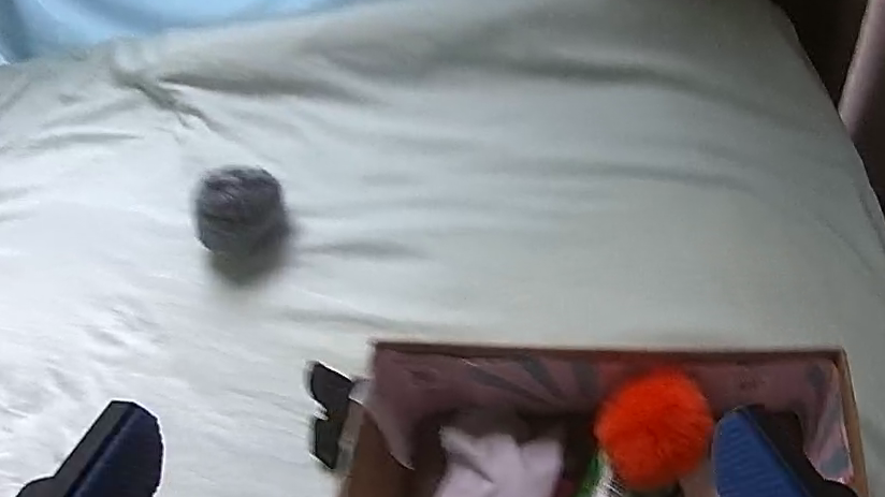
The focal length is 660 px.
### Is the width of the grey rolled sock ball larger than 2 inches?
Yes.

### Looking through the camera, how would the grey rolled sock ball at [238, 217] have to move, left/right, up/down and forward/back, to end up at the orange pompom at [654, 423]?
Right 11.9 inches, then down 4.8 inches, then back 8.9 inches.

